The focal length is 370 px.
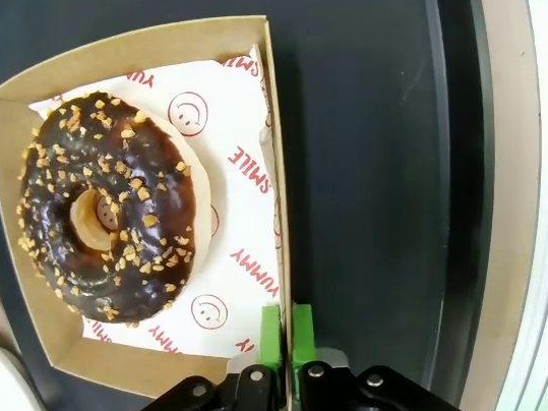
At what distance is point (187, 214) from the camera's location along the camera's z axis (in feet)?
0.396

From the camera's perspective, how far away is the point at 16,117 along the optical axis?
0.136 m

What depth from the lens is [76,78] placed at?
13.1 centimetres

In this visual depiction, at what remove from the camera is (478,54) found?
11.1cm

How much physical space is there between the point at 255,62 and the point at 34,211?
0.104m

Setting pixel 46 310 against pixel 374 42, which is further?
pixel 46 310

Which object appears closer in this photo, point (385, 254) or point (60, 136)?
point (60, 136)

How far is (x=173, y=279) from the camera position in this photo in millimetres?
124

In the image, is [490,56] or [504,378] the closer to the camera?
[490,56]

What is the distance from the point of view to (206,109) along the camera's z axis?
13.4cm

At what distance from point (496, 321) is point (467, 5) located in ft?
0.428

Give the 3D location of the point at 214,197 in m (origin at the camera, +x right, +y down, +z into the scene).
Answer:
(-0.023, -0.003, 0.142)

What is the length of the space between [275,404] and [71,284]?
9.1cm

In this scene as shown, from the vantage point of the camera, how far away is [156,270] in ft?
0.393

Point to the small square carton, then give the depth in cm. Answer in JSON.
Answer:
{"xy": [17, 108], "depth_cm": 13.6}

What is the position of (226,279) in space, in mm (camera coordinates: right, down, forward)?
(-20, 31, 150)

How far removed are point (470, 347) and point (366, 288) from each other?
0.184 feet

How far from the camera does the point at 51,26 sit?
145 millimetres
